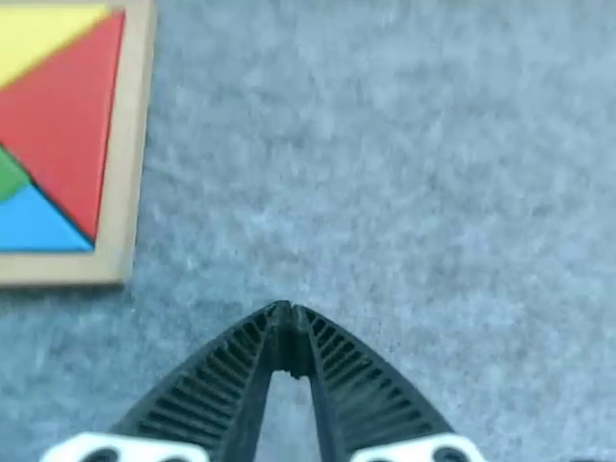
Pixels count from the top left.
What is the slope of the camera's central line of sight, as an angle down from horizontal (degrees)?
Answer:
73
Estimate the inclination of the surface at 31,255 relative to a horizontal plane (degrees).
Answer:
1
